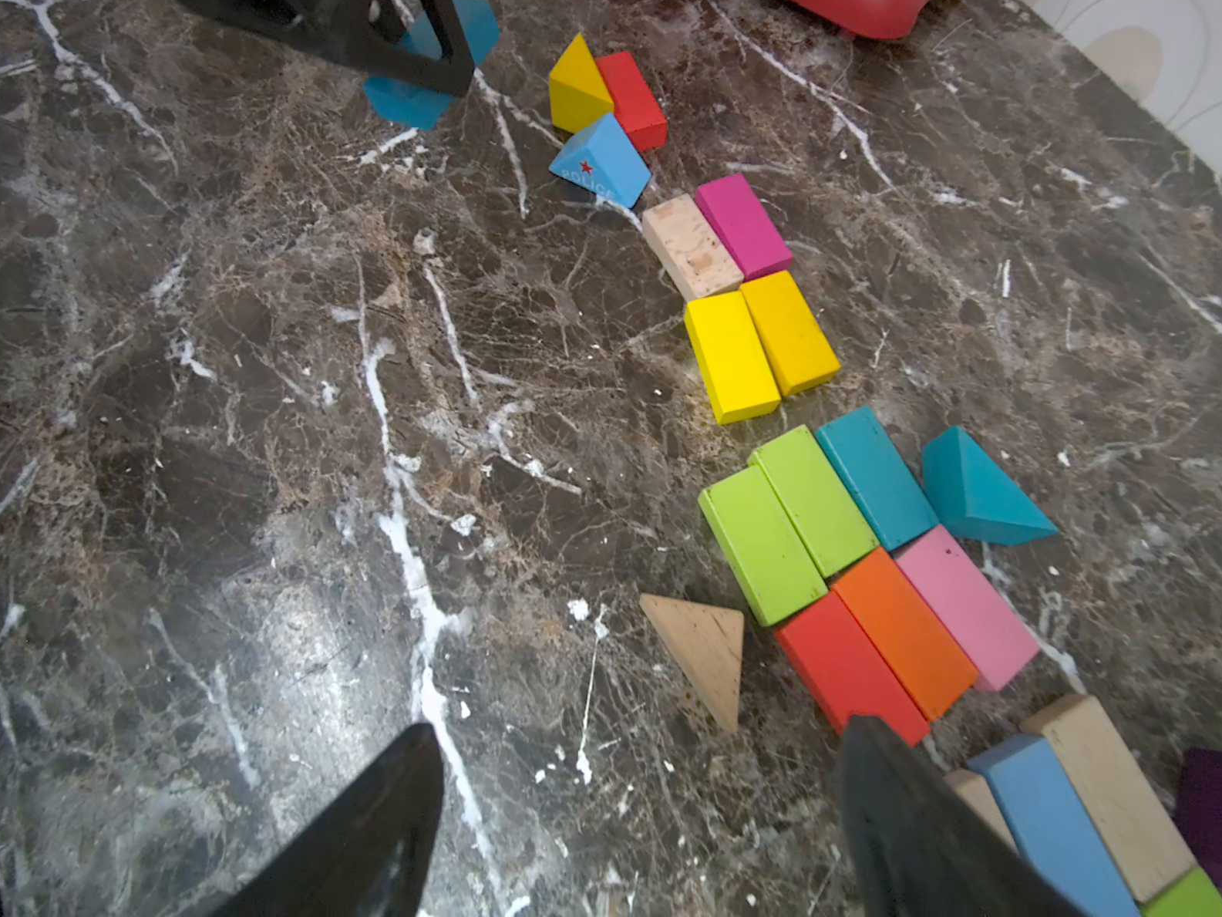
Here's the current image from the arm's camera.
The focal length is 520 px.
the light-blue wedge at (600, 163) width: 48 mm
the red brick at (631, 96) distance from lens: 310 mm
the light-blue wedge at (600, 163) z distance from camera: 286 mm
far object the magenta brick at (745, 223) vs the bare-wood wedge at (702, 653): The magenta brick
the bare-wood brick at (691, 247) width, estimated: 34 mm
